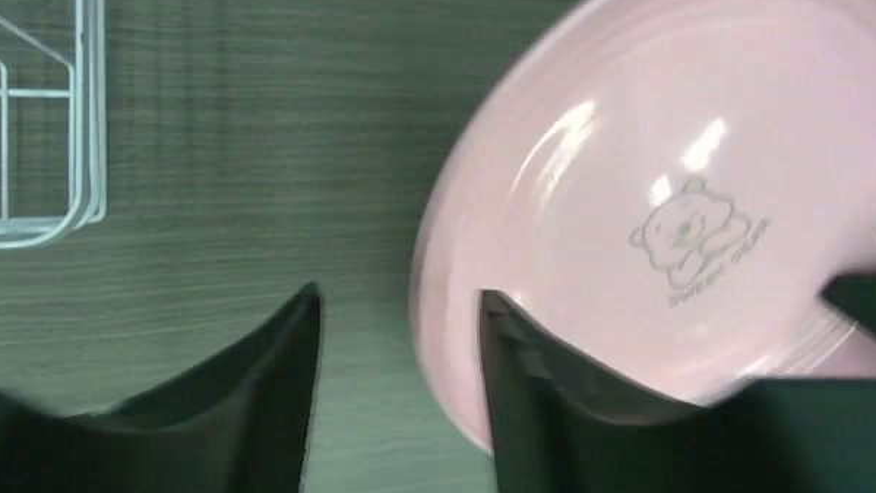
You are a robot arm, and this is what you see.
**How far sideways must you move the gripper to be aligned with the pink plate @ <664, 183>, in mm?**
right: 83

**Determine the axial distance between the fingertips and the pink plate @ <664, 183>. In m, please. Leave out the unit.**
0.046

